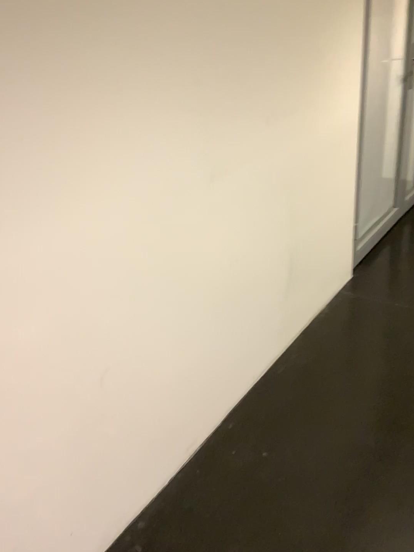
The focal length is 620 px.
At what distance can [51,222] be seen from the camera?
1445mm

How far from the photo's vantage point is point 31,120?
4.35ft

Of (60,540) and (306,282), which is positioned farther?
(306,282)

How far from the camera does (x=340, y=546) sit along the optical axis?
1.87 meters

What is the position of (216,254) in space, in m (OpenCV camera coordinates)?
(0.03, -0.08, 2.15)

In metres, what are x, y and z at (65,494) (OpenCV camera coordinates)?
(-0.37, 0.58, 1.70)

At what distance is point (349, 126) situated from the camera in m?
3.06

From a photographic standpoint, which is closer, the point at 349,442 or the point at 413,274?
the point at 349,442

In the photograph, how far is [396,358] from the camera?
2.71m

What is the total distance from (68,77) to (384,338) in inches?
78.7

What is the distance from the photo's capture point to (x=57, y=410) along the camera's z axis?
62.8 inches

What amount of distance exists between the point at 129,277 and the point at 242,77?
0.82 meters

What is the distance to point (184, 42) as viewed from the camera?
5.71 ft

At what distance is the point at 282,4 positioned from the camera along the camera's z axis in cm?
219

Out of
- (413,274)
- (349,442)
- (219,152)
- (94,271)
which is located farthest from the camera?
(413,274)

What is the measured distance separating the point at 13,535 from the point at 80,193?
84 centimetres

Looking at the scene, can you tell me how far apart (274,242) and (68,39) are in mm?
1377

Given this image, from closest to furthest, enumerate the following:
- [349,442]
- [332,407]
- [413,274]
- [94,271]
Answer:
[94,271], [349,442], [332,407], [413,274]

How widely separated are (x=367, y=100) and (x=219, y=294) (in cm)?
177

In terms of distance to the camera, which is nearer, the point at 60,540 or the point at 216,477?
the point at 60,540

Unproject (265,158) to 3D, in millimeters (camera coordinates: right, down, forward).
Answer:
(224, -448, 2329)

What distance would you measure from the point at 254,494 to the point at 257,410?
0.43 meters

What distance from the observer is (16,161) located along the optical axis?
1319 millimetres
